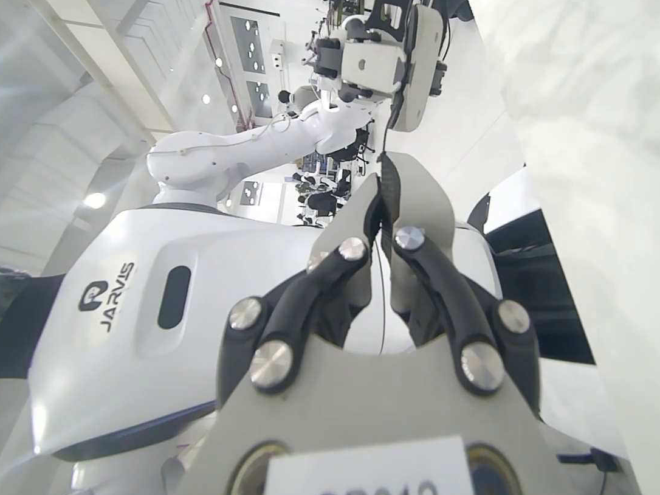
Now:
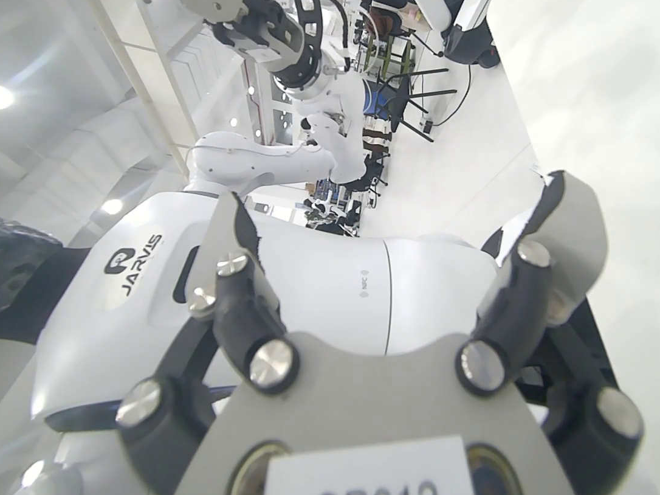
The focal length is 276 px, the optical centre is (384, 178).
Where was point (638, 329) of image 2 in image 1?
[619, 337]
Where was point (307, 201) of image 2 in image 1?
[296, 175]
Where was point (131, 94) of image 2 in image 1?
[87, 79]
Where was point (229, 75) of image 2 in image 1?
[191, 47]
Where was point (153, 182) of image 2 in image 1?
[132, 172]
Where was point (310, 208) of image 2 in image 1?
[300, 181]
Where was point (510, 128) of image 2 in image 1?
[493, 85]
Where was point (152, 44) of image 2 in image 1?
[97, 19]
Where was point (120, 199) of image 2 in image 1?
[102, 192]
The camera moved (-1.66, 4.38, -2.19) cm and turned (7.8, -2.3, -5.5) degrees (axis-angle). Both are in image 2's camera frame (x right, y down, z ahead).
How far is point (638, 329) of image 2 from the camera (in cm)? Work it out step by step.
In image 1: (619, 337)
Lens distortion: small
Corrected for the turn = (619, 337) rotated by (-7.8, 2.3, 5.5) degrees = (644, 426)
Shift in y = 426 − 329 = 97 px
Pixels from centre = 426 − 178 = 248 px
Depth = (focal length × move down − pixels from centre × move ahead) ÷ shift = (276 × 4.38 − 248 × (-2.19)) ÷ 97 = (1208.88 − (-543.12)) ÷ 97 = 1752 ÷ 97 = 18.1 cm
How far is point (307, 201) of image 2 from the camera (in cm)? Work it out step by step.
In image 1: (296, 175)
Lens distortion: small
Corrected for the turn = (296, 175) rotated by (-7.8, 2.3, 5.5) degrees = (306, 205)
Shift in y = 205 − 201 = 4 px, too small to triangulate
Depth ≈ 494.4 cm
